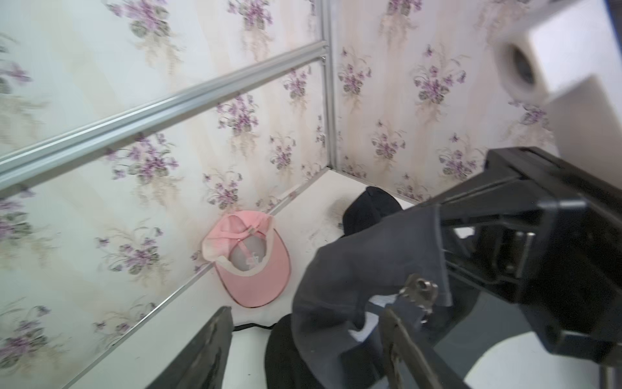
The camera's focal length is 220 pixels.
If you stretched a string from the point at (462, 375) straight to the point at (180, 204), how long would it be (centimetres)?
57.3 centimeters
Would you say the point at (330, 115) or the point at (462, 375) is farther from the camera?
the point at (330, 115)
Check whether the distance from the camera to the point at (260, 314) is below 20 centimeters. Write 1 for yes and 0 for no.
0
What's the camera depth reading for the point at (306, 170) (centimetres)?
84.3 centimeters
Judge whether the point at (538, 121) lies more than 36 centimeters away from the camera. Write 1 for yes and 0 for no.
1
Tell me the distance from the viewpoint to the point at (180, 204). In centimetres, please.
53.3 centimeters
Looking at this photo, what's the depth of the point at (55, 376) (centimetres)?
44.2 centimeters
